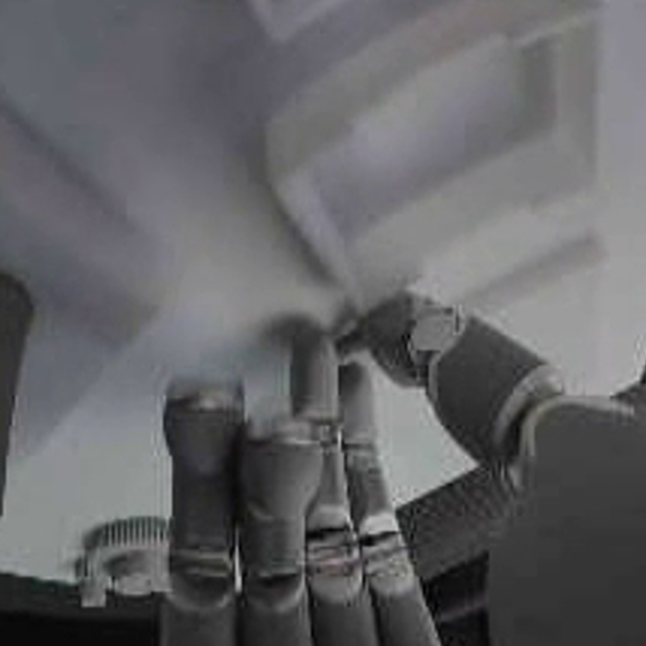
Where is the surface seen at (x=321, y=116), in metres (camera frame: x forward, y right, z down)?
(0.085, -0.002, -0.035)

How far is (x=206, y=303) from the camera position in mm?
118

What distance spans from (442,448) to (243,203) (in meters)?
0.162

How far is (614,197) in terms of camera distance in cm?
10.9

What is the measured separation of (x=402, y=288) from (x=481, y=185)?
0.036m

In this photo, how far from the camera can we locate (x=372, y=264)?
11.9cm

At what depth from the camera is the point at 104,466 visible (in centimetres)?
16.3

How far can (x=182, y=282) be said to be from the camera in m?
0.112

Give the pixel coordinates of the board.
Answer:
(13, 95)

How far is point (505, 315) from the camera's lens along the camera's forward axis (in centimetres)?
13.9

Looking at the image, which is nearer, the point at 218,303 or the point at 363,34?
the point at 363,34

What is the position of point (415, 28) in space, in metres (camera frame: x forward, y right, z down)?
(0.076, 0.015, -0.048)

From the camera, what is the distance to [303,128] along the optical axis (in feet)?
0.283

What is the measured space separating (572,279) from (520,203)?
0.046 meters

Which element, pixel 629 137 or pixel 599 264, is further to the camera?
pixel 599 264

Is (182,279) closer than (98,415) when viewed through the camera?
Yes

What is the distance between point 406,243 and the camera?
11.6cm

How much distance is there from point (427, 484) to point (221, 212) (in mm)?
213
